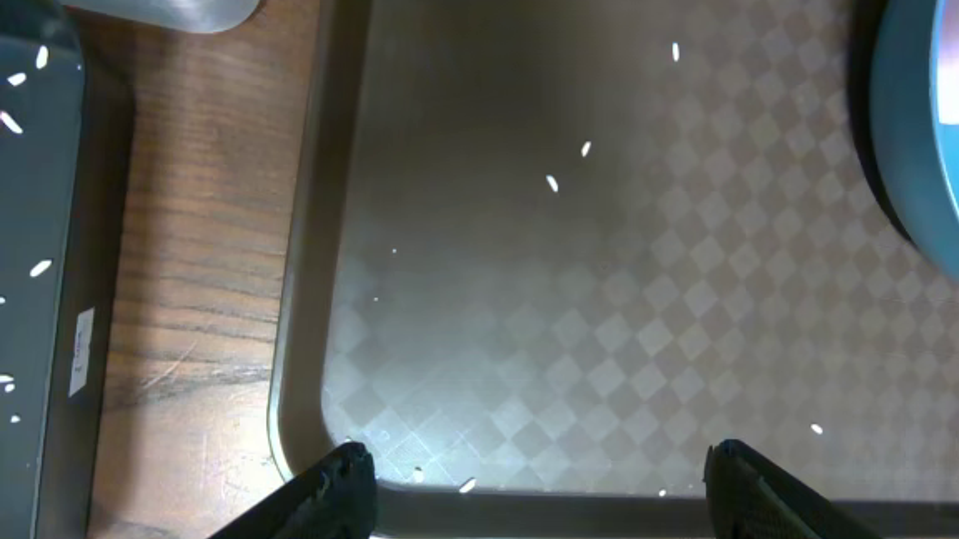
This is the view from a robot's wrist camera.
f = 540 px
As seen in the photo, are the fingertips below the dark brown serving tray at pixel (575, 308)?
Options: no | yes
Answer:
yes
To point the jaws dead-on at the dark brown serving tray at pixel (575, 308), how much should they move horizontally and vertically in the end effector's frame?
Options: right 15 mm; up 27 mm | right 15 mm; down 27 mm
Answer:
right 15 mm; down 27 mm
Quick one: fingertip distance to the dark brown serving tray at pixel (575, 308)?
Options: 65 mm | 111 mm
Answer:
111 mm
